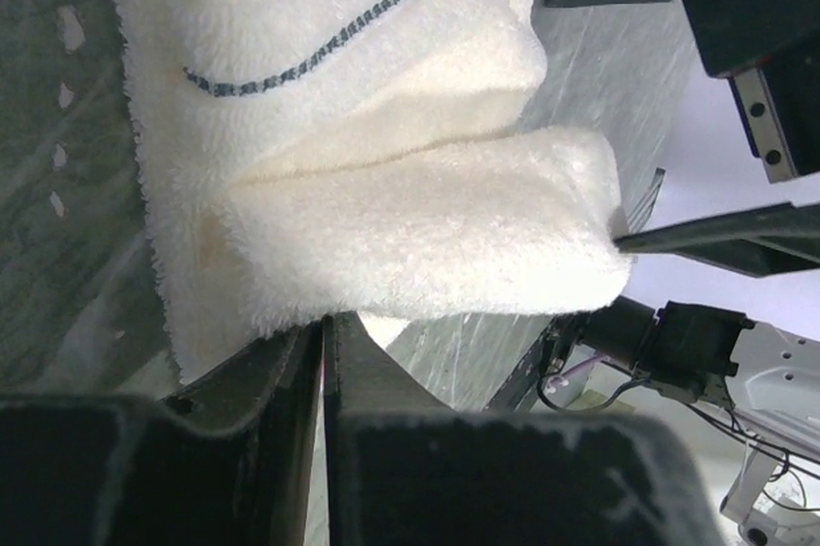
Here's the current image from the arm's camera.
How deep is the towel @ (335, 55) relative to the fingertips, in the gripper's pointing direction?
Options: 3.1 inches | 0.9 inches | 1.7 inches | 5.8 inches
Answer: 0.9 inches
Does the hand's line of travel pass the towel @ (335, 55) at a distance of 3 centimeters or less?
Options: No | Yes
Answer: No
